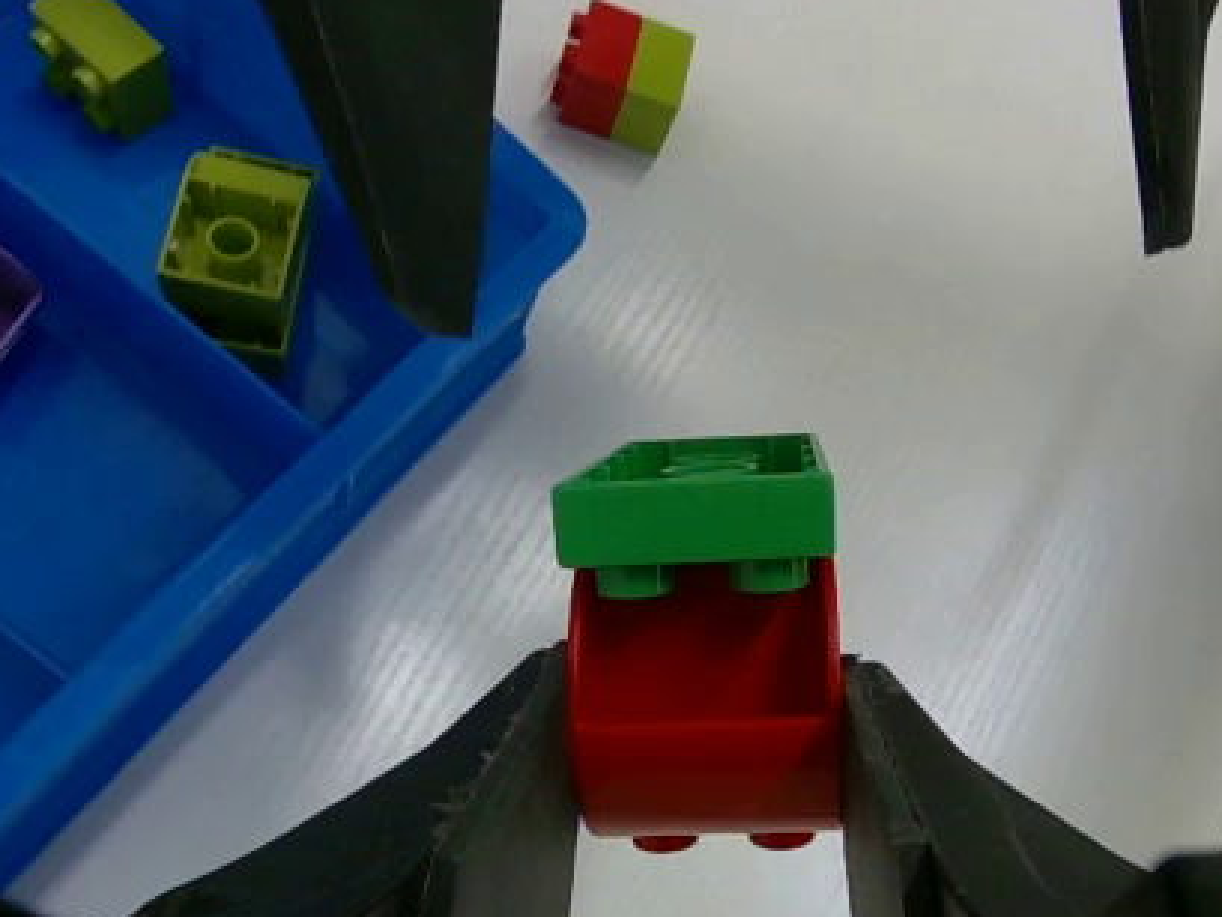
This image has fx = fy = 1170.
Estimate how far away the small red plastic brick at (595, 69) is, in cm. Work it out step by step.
Physical span ~ 4.2 cm
Edges: (578, 130), (613, 7)
Span in the image = sqrt((613 - 578)**2 + (130 - 7)**2) = 128 px
Depth = focal length * physical span / span in the image = 1170 * 4.2 / 128 = 38.4 cm
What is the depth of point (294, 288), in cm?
33.8
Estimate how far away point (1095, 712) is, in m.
0.425
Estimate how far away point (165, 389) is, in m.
0.344
